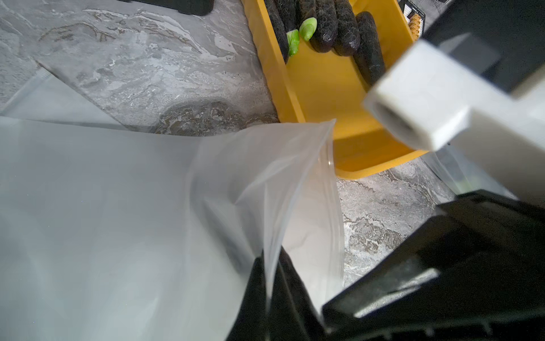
From the viewpoint of this photo, the spot at pixel <213, 27> is 26.4cm away.
From the viewpoint of this photo, the spot at pixel <136, 152> is 19.7cm away.
From the viewpoint of this photo, the spot at pixel <338, 12> is 30.8cm away.
From the viewpoint of this photo, the spot at pixel <450, 92> is 6.1cm away.
From the viewpoint of this photo, the spot at pixel <262, 115> is 25.8cm away.
From the viewpoint of this photo, the spot at pixel <42, 115> is 17.7cm away.
From the viewpoint of this photo, the spot at pixel <121, 47> is 21.6cm away.
A straight line from the spot at pixel <121, 47> to the spot at pixel <42, 115> would be 10.1cm long.
